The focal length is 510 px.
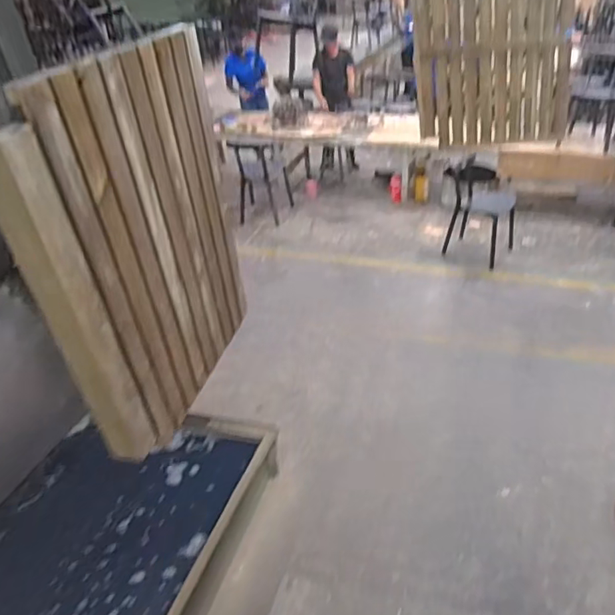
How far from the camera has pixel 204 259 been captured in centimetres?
131.4

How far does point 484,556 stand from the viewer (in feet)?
7.02

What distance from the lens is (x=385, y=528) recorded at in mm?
2343

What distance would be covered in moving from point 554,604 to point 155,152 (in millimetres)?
2229

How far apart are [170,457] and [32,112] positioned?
1876mm

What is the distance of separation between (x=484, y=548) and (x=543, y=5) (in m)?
2.29

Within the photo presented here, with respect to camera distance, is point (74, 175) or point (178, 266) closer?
point (74, 175)

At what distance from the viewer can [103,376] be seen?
97.9 centimetres

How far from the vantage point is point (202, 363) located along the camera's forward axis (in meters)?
1.33

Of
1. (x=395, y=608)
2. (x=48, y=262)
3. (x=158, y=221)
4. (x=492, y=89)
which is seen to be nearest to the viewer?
(x=48, y=262)

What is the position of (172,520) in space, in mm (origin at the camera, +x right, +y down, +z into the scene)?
(-540, 875, 2133)

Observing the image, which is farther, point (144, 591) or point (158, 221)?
point (144, 591)

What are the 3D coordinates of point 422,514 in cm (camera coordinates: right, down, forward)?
(54.1, 97.5, 228.0)

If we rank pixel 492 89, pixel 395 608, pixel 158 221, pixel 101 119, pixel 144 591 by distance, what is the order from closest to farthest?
pixel 101 119, pixel 158 221, pixel 395 608, pixel 144 591, pixel 492 89

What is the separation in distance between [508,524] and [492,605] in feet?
1.24

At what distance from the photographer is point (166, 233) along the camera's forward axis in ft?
3.74

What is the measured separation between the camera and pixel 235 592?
2.18 m

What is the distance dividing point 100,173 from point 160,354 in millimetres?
387

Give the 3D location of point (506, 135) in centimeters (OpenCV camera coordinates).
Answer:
(89.9, -76.8, 224.9)

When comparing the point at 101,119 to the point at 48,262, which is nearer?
the point at 48,262

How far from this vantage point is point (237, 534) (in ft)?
7.51

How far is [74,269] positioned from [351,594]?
3.984 ft

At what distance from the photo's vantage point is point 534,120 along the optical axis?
2.19 metres
